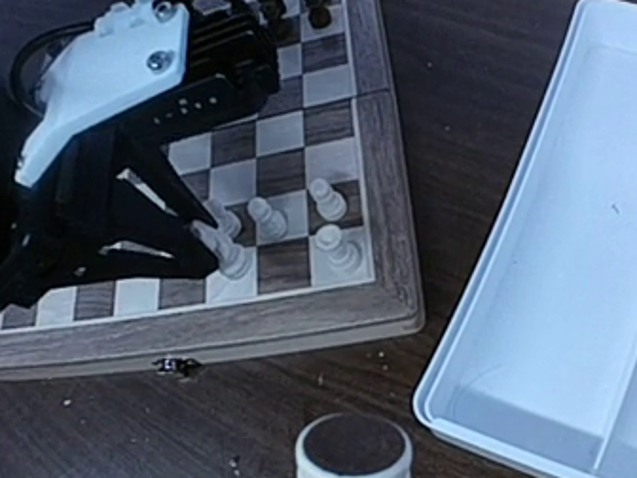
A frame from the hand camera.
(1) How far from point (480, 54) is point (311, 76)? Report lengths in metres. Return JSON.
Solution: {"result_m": 0.113}
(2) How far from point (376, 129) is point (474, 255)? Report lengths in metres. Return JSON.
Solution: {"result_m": 0.092}
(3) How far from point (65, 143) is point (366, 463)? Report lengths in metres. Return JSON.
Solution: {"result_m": 0.157}
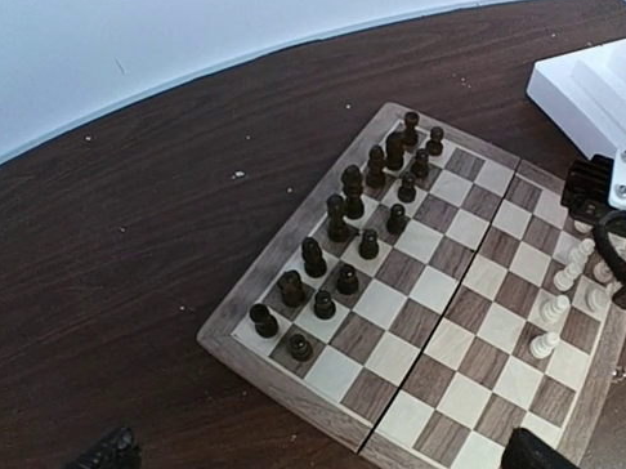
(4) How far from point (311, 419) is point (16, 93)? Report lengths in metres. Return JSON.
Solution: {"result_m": 0.504}
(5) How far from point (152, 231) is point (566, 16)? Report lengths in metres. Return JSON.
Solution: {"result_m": 0.656}
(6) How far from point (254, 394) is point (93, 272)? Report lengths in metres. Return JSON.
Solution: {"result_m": 0.195}
